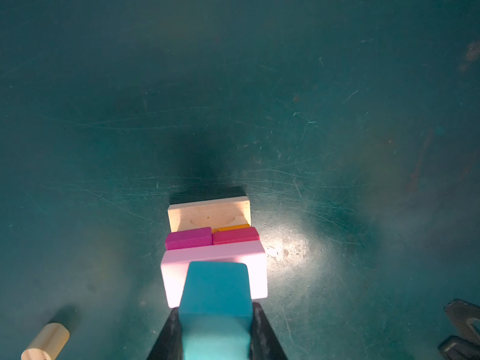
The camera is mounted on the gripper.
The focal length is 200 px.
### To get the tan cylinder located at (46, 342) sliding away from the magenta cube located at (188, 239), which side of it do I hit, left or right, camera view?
right

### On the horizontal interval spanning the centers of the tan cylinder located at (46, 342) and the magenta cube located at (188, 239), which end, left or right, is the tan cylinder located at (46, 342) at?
left

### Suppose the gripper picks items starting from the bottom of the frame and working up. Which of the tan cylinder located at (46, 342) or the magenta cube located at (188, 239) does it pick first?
the tan cylinder

